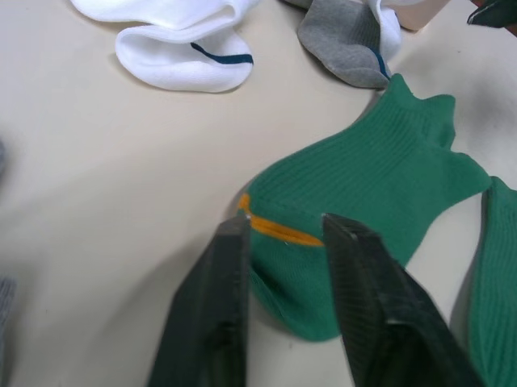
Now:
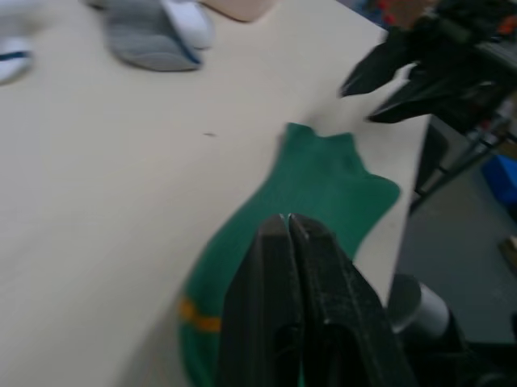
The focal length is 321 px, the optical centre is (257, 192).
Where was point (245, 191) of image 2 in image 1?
[466, 249]
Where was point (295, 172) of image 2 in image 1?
[510, 232]
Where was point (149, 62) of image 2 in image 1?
[352, 77]
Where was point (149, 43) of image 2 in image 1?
[351, 54]
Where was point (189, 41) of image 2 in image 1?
[385, 55]
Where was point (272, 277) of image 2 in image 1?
on the gripper
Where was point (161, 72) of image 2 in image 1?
[357, 88]
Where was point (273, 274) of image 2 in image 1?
on the gripper
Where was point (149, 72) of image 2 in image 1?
[346, 87]
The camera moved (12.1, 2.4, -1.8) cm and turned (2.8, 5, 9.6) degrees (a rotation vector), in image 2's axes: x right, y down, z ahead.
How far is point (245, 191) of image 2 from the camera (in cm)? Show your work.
Same point in image 1: (466, 249)
Lens distortion: small
With the camera's turn undone = (466, 249) rotated by (-2.8, -5, -9.6) degrees = (437, 230)
Disparity in x = 437 - 245 = 192 px
Pixels from centre = 437 - 257 = 180 px
Depth = (focal length * move right - pixels from centre * move ahead) / disparity = (321 * 12.1 - 180 * (-1.8)) / 192 = (3884.1 - (-324)) / 192 = 4208.1 / 192 = 21.9 cm
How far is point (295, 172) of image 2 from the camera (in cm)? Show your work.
Same point in image 1: (510, 232)
Lens distortion: small
With the camera's turn undone = (510, 232) rotated by (-2.8, -5, -9.6) degrees = (472, 207)
Disparity in x = 472 - 295 = 177 px
Pixels from centre = 472 - 257 = 215 px
Depth = (focal length * move right - pixels from centre * move ahead) / disparity = (321 * 12.1 - 215 * (-1.8)) / 177 = (3884.1 - (-387)) / 177 = 4271.1 / 177 = 24.1 cm
